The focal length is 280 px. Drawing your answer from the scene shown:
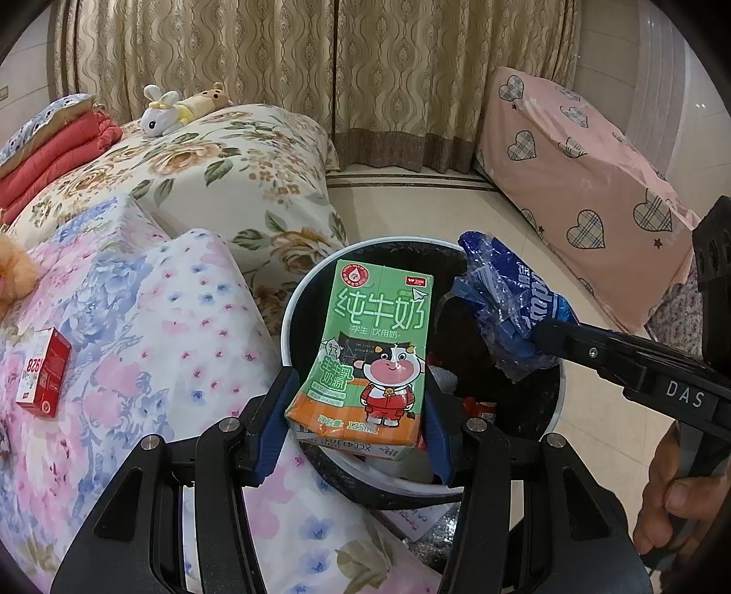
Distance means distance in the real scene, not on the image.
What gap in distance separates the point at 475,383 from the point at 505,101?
1.676 metres

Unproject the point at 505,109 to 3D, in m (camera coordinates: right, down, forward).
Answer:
(0.875, -1.086, 1.152)

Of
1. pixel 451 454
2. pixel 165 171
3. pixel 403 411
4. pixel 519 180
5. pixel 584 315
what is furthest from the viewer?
pixel 519 180

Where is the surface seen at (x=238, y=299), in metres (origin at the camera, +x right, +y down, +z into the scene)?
(-0.103, 0.000, 0.241)

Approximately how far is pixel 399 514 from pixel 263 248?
1.673 ft

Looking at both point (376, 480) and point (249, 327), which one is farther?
point (249, 327)

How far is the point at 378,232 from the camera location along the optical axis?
1138 millimetres

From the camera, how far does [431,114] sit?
136.1 centimetres

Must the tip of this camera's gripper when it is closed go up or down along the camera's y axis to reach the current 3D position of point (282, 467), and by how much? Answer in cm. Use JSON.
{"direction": "down", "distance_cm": 6.3}

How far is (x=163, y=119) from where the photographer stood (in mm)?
604

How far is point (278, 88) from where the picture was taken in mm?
1159

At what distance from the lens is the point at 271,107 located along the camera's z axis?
0.836 metres

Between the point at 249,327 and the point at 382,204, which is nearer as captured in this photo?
the point at 249,327

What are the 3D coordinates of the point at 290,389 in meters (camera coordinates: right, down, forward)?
(-0.023, 0.033, 0.101)

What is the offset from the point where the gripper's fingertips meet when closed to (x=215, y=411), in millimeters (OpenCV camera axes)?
(-90, 39, 31)

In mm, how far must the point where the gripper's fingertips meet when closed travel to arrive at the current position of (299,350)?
55

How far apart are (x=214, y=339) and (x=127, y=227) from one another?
1.041 feet

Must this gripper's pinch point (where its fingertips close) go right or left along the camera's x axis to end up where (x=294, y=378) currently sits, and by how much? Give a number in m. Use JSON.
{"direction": "left", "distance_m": 0.022}

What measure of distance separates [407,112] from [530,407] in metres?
1.680

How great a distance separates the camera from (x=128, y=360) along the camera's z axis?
17.8cm

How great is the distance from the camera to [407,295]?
0.126m

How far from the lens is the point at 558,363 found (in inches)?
6.30

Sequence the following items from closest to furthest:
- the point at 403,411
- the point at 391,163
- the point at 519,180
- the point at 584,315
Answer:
the point at 403,411 < the point at 584,315 < the point at 519,180 < the point at 391,163

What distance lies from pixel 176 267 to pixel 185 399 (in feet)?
0.499

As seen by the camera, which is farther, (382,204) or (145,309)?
(382,204)

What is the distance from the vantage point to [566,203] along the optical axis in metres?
0.971

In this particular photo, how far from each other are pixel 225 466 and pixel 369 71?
1.713 m
